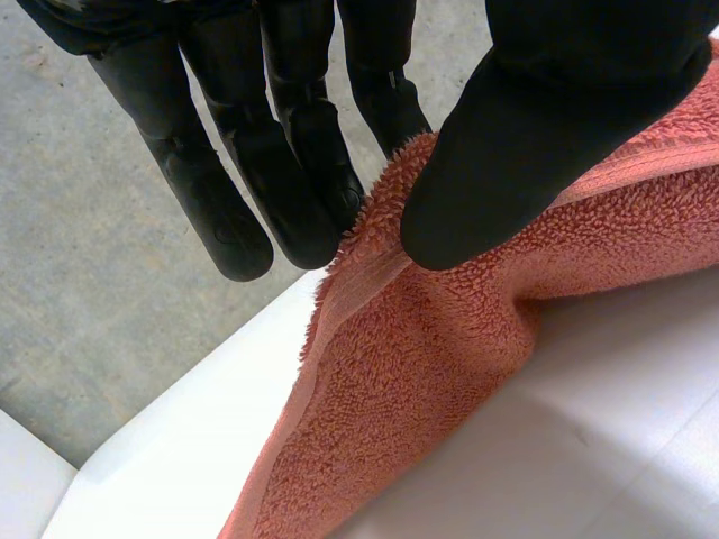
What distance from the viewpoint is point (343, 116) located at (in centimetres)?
63.8

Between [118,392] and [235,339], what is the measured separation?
0.177 meters

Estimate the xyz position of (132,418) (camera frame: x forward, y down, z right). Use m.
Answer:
(0.605, 0.201, -0.316)

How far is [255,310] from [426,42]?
47.3 centimetres

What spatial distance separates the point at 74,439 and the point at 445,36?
2.569 feet

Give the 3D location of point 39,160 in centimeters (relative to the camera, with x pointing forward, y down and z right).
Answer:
(53.5, -13.9, -39.3)

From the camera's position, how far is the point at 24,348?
1.835 ft

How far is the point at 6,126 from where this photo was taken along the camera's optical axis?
52.1 cm

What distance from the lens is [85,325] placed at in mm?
576

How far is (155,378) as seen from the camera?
61.0 cm

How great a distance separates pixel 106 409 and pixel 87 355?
8.0cm

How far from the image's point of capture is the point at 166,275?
59.7 centimetres

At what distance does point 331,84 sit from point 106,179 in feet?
1.075

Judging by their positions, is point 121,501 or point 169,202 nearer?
point 121,501

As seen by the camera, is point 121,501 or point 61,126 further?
point 61,126

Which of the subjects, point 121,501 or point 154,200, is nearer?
point 121,501

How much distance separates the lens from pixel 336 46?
62.0cm

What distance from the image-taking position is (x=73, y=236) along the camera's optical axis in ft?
1.831

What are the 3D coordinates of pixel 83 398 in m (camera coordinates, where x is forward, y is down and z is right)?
(0.587, 0.168, -0.372)

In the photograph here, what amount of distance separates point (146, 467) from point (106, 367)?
22.3cm

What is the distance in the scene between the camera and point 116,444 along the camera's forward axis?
21.74 inches
